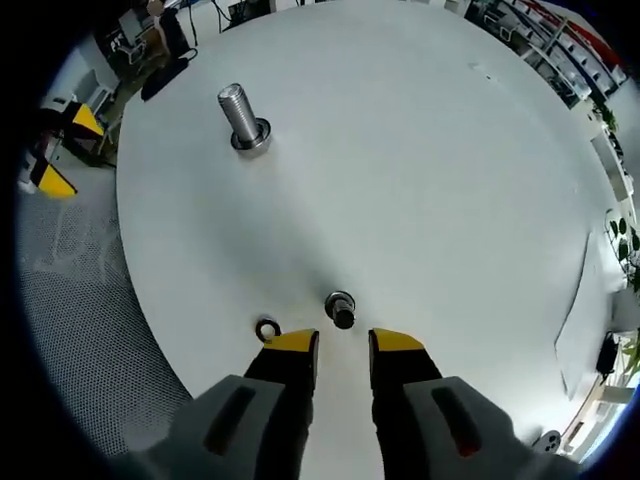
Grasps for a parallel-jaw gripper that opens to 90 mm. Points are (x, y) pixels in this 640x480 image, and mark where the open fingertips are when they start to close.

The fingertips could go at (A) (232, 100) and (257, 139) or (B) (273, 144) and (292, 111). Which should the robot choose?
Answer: A

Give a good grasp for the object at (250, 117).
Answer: [[230, 134], [254, 104]]

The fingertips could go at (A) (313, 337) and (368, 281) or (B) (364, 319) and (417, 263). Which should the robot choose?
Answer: A

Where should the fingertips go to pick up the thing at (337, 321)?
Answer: [[315, 316], [367, 298]]

